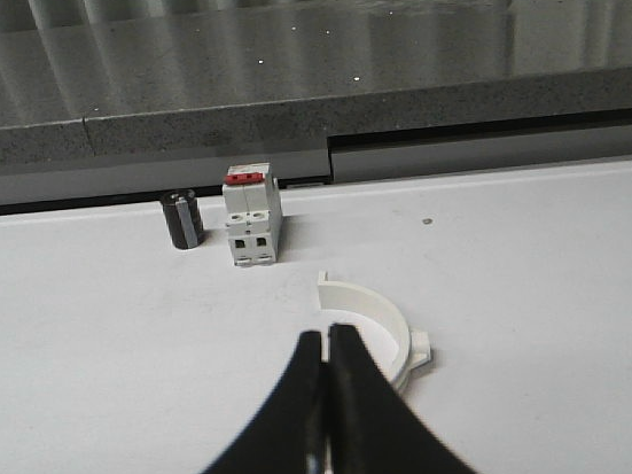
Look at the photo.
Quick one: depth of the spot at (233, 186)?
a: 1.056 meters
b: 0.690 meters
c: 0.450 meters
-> c: 0.450 meters
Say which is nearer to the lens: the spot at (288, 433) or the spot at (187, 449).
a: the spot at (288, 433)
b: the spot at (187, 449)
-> a: the spot at (288, 433)
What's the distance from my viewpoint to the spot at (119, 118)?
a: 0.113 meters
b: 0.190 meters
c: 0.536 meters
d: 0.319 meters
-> c: 0.536 meters
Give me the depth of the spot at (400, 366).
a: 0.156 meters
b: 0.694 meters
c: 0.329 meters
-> c: 0.329 meters
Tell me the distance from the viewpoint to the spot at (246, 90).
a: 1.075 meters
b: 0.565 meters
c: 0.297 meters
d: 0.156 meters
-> b: 0.565 meters
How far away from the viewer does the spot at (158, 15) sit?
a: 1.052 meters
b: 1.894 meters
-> a: 1.052 meters
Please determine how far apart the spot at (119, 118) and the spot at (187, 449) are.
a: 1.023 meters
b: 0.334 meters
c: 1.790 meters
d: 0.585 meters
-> b: 0.334 meters
